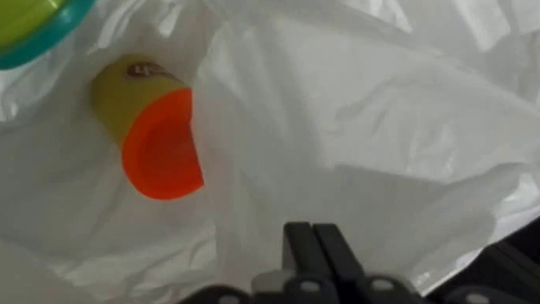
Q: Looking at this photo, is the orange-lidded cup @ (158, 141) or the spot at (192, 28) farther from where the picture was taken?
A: the spot at (192, 28)
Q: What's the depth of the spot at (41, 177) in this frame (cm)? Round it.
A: roughly 26 cm
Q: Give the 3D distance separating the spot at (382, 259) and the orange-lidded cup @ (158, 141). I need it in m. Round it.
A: roughly 0.10 m
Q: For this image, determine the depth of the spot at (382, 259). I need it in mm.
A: roughly 175 mm
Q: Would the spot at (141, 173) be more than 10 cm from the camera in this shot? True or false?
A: true
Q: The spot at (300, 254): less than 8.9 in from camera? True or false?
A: true
